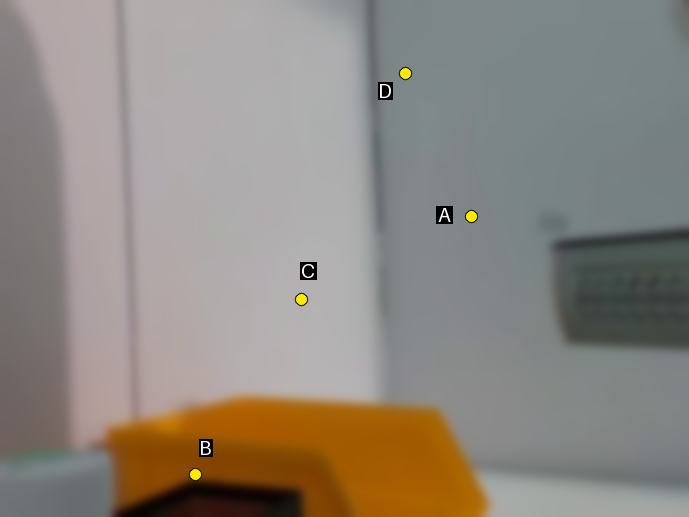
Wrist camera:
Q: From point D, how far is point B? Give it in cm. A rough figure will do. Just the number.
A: 58
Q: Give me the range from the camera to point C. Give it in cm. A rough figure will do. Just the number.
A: 82
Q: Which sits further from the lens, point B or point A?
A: point A
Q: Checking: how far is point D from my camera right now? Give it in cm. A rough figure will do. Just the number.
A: 96
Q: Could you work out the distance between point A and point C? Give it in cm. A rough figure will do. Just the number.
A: 23
